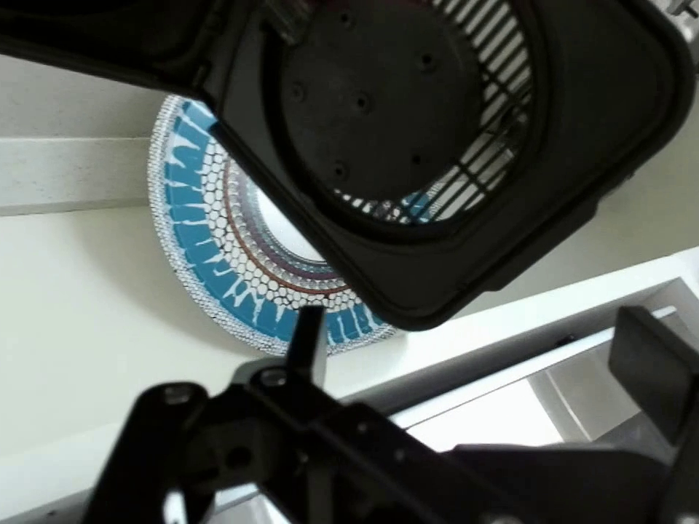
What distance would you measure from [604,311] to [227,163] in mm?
440

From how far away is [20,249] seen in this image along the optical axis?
0.60 m

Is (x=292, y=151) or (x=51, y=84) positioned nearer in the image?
(x=292, y=151)

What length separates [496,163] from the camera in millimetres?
208

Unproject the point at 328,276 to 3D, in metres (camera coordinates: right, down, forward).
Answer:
(-0.028, 0.020, 0.699)

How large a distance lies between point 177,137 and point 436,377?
450 mm

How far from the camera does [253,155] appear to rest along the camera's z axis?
0.862 ft

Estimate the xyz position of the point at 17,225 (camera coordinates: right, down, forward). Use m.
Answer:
(-0.373, -0.041, 0.613)

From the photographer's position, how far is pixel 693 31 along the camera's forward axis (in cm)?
77.7

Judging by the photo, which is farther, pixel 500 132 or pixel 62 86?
pixel 62 86

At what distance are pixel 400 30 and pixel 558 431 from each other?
0.23 metres

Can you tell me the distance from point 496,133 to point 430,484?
0.16 m

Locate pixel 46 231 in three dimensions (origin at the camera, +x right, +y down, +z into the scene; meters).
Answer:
(-0.346, -0.035, 0.623)

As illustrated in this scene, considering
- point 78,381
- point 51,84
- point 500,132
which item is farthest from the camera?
point 51,84

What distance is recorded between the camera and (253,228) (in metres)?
0.64

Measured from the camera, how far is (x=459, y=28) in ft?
0.64

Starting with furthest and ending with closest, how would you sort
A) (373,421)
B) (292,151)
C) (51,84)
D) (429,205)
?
1. (51,84)
2. (292,151)
3. (429,205)
4. (373,421)

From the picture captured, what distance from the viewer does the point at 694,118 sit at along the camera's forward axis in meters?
1.01

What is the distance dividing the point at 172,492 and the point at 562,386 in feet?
0.89

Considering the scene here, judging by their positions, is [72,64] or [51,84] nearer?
[72,64]

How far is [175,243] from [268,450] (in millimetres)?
505

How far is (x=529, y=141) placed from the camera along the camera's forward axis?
7.85 inches

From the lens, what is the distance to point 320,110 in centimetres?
23.7
